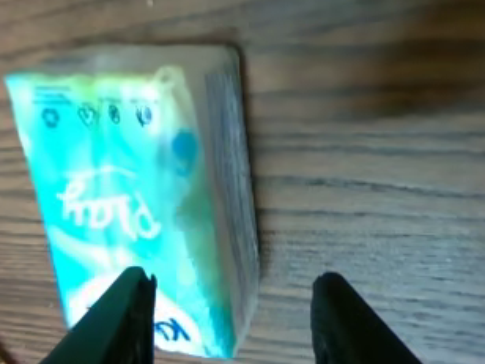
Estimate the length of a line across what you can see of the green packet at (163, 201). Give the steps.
True size ≈ 5.1 cm
Opposite edges: (42, 214), (250, 192)
Size in the image = sqrt((250 - 42)^2 + (214 - 192)^2) = 209 px
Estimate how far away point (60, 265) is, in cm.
12.6
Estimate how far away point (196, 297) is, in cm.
11.6
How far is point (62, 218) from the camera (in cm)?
12.1
